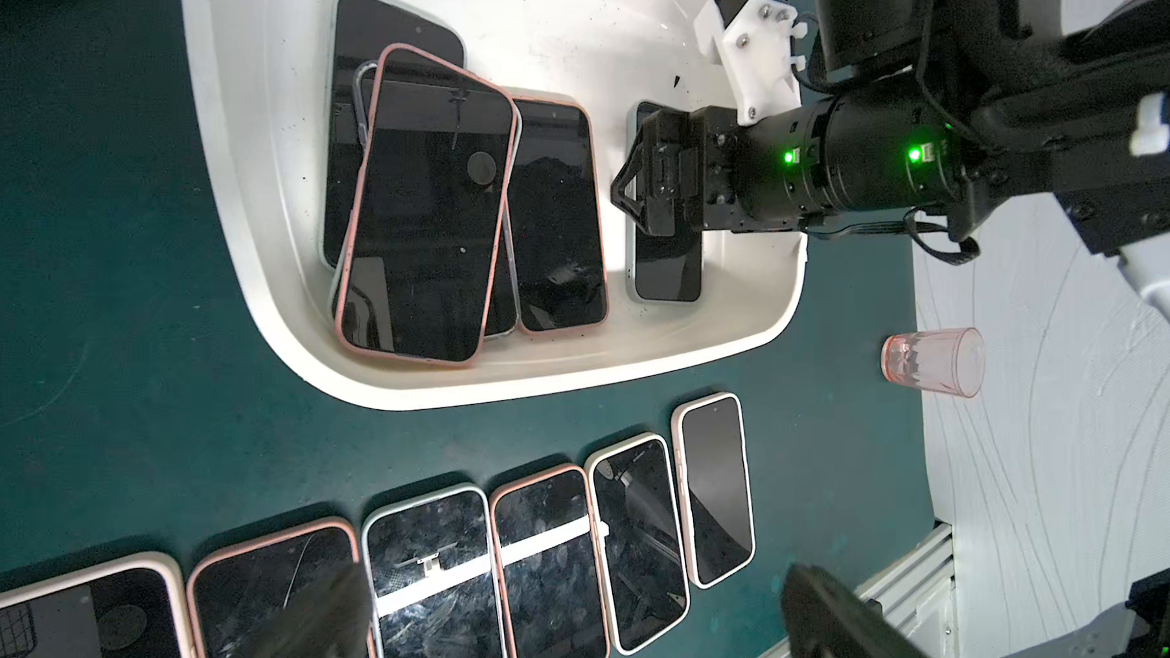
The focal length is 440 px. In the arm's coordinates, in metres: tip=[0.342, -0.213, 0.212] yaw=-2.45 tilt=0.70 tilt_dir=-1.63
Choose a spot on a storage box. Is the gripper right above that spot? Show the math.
Storage box: at (501, 386)
Going straight down, the gripper lands at: (416, 440)
Offset right in the picture: about 0.024 m
Offset up in the picture: about 0.035 m
Picture right, in the arm's axes = (cos(yaw), sin(yaw)) = (cos(-2.45), sin(-2.45)) = (-0.770, -0.638)
Picture up, in the arm's axes = (-sin(yaw), cos(yaw)) = (0.638, -0.770)
Move = offset right * picture right + offset up * picture up = 0.024 * (-0.770, -0.638) + 0.035 * (0.638, -0.770) = (0.004, -0.042) m
New position = tip + move = (0.342, -0.213) + (0.004, -0.042) = (0.346, -0.255) m
Distance to move = sqrt(0.004^2 + (-0.042)^2) = 0.042 m
Lined up (within 0.02 m)? 0.042 >= 0.02, so no
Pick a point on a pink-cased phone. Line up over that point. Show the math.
Pink-cased phone: at (427, 205)
Going straight down, the gripper lands at: (416, 440)
Offset right in the picture: about -0.006 m (as if seen from straight overhead; perspective puts the point's pixel right of the landing spot)
Offset up in the picture: about 0.120 m
Picture right, in the arm's axes = (cos(yaw), sin(yaw)) = (cos(-2.45), sin(-2.45)) = (-0.770, -0.638)
Picture up, in the arm's axes = (-sin(yaw), cos(yaw)) = (0.638, -0.770)
Move = offset right * picture right + offset up * picture up = -0.006 * (-0.770, -0.638) + 0.120 * (0.638, -0.770) = (0.081, -0.089) m
New position = tip + move = (0.342, -0.213) + (0.081, -0.089) = (0.423, -0.302) m
Distance to move = sqrt(0.081^2 + (-0.089)^2) = 0.120 m
Lined up before the move (within 0.02 m)? 0.120 >= 0.02, so no
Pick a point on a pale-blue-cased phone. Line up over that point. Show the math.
Pale-blue-cased phone: at (663, 271)
Going straight down, the gripper lands at: (416, 440)
Offset right in the picture: about 0.185 m
Offset up in the picture: about 0.112 m
Picture right, in the arm's axes = (cos(yaw), sin(yaw)) = (cos(-2.45), sin(-2.45)) = (-0.770, -0.638)
Picture up, in the arm's axes = (-sin(yaw), cos(yaw)) = (0.638, -0.770)
Move = offset right * picture right + offset up * picture up = 0.185 * (-0.770, -0.638) + 0.112 * (0.638, -0.770) = (-0.071, -0.204) m
New position = tip + move = (0.342, -0.213) + (-0.071, -0.204) = (0.271, -0.417) m
Distance to move = sqrt((-0.071)^2 + (-0.204)^2) = 0.216 m
Lined up before the move (within 0.02 m)? 0.216 >= 0.02, so no
